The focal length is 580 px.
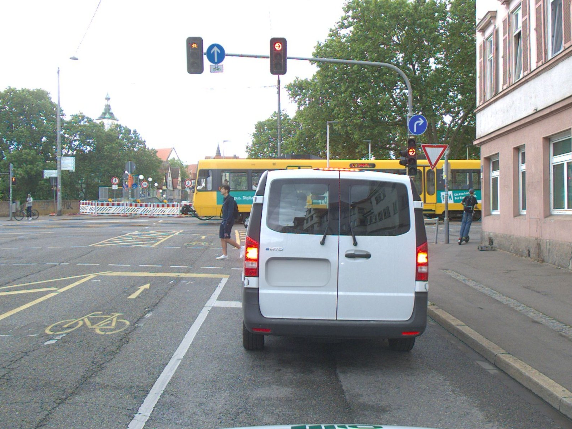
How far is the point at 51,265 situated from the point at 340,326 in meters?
9.83

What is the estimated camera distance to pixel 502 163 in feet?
55.9

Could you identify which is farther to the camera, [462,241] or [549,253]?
[462,241]

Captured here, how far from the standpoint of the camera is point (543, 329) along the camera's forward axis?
7.01m

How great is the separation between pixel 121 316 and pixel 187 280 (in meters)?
3.37

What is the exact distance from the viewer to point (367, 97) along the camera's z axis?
150 feet

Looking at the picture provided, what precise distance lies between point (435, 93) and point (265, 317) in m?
39.0

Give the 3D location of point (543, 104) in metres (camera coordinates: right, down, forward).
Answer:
(6.29, -2.56, 13.85)

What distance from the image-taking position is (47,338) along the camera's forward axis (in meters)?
6.63

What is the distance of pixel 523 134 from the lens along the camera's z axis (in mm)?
15191

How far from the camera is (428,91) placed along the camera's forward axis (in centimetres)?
4150

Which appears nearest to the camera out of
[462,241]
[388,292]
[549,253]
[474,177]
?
[388,292]

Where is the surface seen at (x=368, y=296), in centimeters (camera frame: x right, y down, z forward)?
(78, 74, 541)

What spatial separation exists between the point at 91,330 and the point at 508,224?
43.0 ft

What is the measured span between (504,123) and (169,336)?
13.2 m

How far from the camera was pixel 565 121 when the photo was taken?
1262 cm

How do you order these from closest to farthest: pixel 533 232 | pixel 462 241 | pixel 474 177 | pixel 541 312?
pixel 541 312, pixel 533 232, pixel 462 241, pixel 474 177

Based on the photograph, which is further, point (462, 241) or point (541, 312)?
point (462, 241)

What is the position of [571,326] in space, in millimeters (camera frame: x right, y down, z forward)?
(3673, 1381, 7308)

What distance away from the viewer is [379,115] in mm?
43243

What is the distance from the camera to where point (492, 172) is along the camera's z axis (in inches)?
739

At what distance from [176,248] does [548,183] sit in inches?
419

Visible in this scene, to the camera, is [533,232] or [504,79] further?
[504,79]
